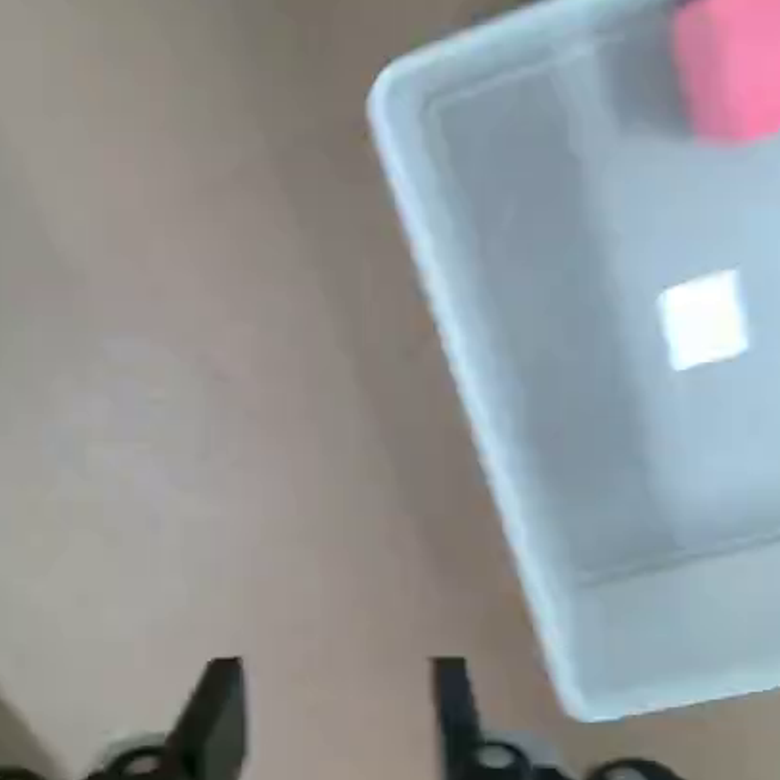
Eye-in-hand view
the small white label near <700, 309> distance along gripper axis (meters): 0.249
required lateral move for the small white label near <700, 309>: right
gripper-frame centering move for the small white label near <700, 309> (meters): 0.176 to the right / 0.089 up
